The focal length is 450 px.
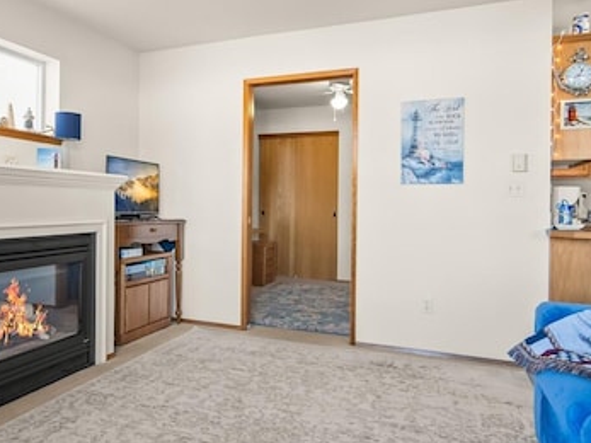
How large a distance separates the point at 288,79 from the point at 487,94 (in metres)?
1.54

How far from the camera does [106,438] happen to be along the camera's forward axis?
2.03m

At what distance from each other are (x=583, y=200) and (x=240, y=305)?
4041 mm

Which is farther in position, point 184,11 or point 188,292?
point 188,292

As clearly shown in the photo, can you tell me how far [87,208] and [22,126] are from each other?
2.87 feet

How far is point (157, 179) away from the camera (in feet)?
13.9

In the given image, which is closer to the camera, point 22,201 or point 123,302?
point 22,201

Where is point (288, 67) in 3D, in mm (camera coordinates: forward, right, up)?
(3985, -91, 1354)

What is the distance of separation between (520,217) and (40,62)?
3.79m

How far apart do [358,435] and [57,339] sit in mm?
1873

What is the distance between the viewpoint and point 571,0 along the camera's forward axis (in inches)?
141

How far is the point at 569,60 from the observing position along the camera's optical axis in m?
3.55

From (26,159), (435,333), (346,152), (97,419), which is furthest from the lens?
(346,152)

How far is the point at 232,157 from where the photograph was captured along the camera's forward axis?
412 centimetres

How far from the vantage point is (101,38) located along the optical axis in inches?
148

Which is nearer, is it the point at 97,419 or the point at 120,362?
the point at 97,419

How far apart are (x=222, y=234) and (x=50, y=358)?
1.91 m

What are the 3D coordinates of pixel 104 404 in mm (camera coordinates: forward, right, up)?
(2384, -1064, -1012)

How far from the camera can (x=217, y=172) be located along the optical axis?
4.17 m

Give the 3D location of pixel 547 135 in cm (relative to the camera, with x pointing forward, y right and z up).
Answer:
(352, 173, 61)

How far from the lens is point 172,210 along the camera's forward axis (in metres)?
4.31

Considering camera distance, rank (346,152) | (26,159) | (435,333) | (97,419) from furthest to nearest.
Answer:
1. (346,152)
2. (435,333)
3. (26,159)
4. (97,419)

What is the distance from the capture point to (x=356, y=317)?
3.85 m
